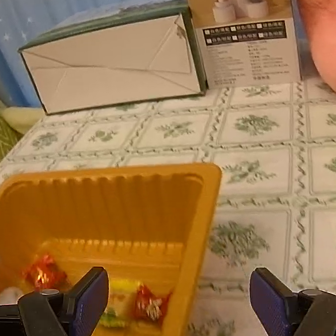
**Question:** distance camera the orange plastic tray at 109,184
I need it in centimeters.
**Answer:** 31.1 centimeters.

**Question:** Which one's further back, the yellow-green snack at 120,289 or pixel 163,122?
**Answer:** Pixel 163,122.

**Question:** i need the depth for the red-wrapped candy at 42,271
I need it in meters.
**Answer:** 0.306 meters.

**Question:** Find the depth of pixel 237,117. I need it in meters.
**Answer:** 0.452 meters.

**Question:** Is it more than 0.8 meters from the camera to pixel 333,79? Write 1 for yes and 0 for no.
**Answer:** 0

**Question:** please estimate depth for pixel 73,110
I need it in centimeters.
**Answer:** 58.8 centimeters.

